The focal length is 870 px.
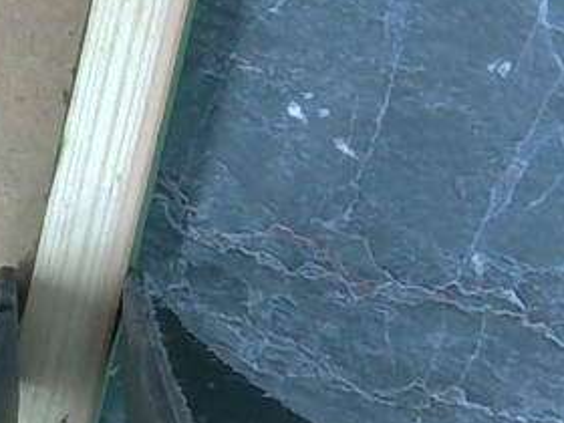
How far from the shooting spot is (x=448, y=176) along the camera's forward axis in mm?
160

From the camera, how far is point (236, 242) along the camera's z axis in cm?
16.0

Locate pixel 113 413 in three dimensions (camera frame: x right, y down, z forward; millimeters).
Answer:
(-31, 37, 158)

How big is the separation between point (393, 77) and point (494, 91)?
1.7 cm

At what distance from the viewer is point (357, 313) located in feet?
0.533

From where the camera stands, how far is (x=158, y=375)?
95 mm

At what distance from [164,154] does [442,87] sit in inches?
1.93

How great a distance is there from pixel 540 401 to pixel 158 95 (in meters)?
0.086

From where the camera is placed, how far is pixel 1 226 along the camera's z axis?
0.147m

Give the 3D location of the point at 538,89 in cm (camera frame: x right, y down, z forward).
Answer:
(4.2, -2.1, 15.9)

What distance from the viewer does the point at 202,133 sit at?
15.7 centimetres

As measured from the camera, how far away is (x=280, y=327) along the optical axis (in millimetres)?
162

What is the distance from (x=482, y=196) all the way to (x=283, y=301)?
3.9cm

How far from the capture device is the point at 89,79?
138 mm

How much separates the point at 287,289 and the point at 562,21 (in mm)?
64

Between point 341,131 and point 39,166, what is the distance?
0.053 metres

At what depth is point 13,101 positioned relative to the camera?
145 millimetres

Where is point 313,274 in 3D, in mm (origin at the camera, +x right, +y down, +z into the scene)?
(5, 11, 161)
